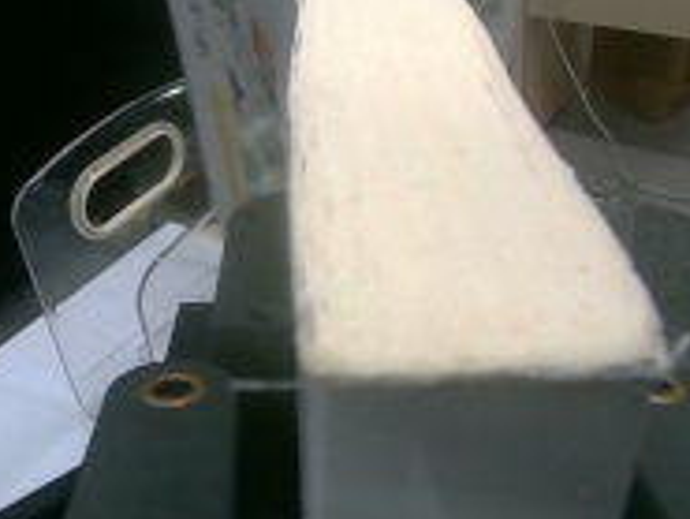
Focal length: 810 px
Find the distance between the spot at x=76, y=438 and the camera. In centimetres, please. around 42.5 centimetres
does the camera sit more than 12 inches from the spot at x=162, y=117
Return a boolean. true
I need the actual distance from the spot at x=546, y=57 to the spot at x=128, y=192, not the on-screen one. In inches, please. around 59.5 inches
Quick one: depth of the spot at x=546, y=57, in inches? around 69.7 inches
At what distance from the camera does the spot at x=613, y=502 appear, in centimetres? around 6.4 centimetres
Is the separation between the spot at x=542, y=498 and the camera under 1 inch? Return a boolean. false
